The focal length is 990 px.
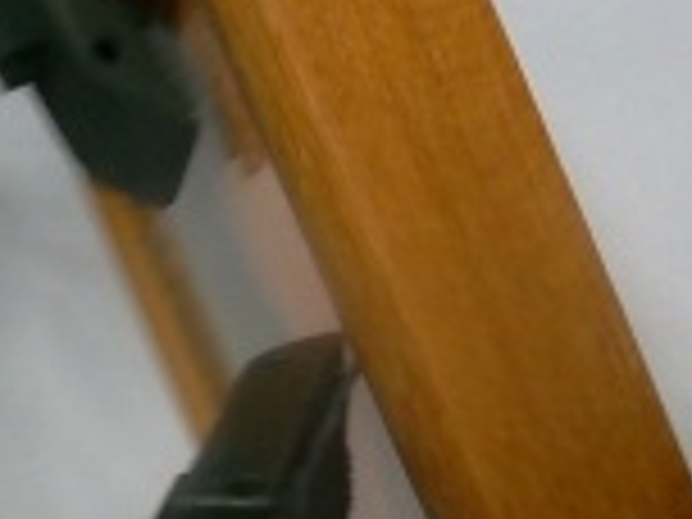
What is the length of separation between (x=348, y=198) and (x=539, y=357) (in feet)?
0.070

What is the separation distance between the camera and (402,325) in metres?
0.083

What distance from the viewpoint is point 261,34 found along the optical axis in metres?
0.088

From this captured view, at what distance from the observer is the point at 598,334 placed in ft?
0.284

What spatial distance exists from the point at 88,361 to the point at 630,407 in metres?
0.221

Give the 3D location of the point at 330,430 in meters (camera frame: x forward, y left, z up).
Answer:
(0.085, 0.001, -0.015)

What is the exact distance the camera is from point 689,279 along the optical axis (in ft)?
0.951

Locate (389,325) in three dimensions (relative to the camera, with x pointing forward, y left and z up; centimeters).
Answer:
(8.4, -0.4, -0.6)

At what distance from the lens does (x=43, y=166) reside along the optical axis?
0.340m

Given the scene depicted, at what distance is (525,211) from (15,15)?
0.062 m

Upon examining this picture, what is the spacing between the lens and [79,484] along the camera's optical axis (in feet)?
0.840

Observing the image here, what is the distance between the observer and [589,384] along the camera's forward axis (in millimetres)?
85

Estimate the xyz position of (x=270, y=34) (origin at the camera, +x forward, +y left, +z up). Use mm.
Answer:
(88, 6, 19)

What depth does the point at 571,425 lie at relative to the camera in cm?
8.4

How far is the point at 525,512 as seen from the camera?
81 millimetres

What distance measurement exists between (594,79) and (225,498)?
0.310 metres
